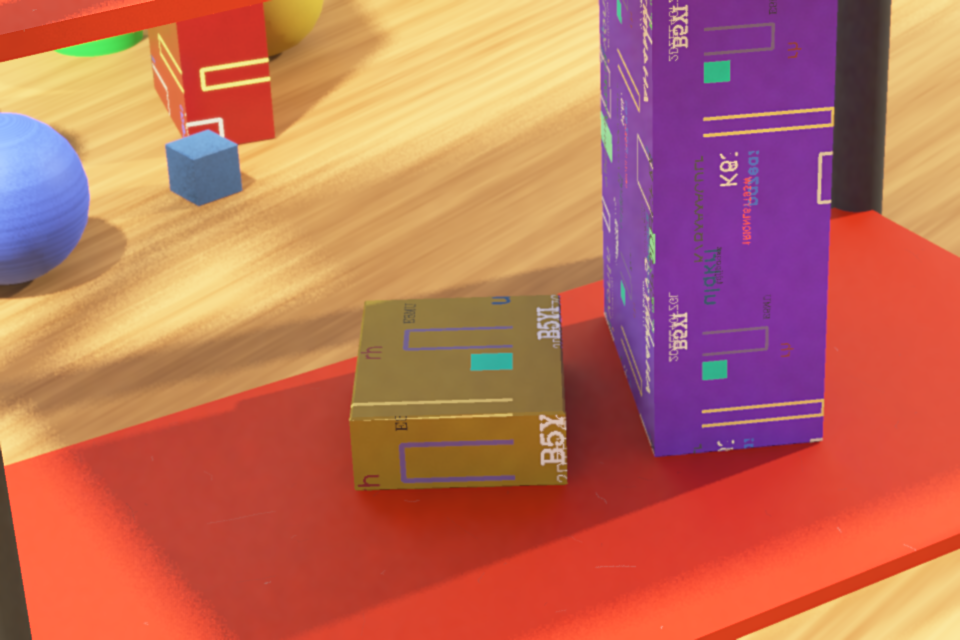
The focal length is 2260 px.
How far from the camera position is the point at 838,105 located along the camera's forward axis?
0.885 meters

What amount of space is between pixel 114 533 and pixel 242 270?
0.648ft

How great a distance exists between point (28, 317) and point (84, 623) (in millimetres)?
218

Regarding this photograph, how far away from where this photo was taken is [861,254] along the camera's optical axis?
868 mm

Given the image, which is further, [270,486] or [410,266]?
[410,266]

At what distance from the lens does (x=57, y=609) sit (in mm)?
679

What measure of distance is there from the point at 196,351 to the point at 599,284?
153mm

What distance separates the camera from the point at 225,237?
36.16 inches

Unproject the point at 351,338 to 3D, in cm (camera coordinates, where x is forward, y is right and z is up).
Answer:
(83.7, -4.8, -0.7)

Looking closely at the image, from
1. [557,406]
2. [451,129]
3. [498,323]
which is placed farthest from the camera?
[451,129]

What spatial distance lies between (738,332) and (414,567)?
0.129 metres

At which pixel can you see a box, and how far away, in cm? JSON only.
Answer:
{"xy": [459, 394], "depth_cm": 72.9}

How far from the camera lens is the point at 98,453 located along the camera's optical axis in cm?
75.9

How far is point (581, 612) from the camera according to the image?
667mm

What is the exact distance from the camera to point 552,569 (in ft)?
2.255

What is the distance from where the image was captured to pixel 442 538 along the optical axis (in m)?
0.705

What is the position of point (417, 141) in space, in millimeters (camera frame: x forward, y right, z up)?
(998, -28, 79)

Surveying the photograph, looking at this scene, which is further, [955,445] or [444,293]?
[444,293]
